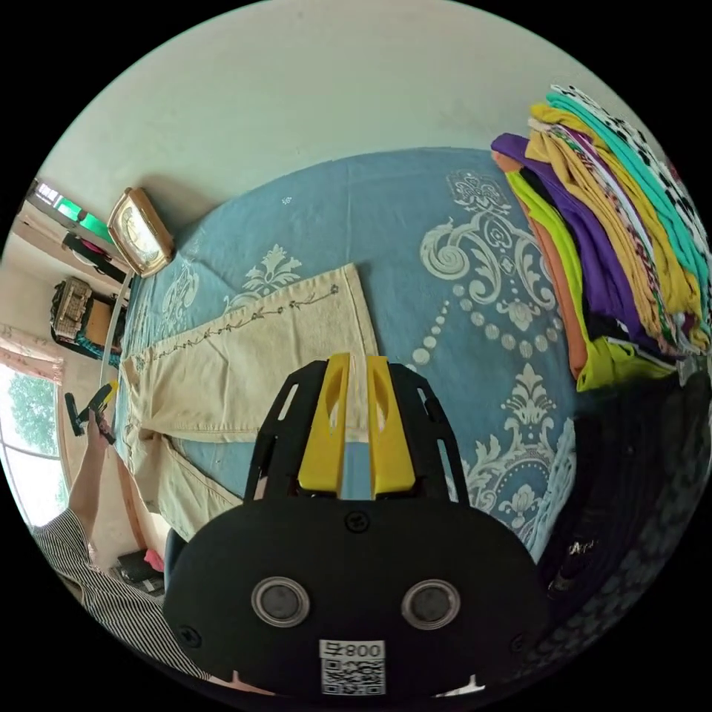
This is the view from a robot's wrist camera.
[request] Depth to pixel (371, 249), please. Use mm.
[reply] Roughly 244 mm.
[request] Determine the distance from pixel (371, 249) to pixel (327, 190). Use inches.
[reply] Roughly 6.8 in.
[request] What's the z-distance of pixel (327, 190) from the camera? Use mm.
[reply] Roughly 283 mm.
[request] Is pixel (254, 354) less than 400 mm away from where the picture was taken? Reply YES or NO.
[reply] YES.
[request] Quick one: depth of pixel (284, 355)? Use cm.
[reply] Roughly 25.2 cm.
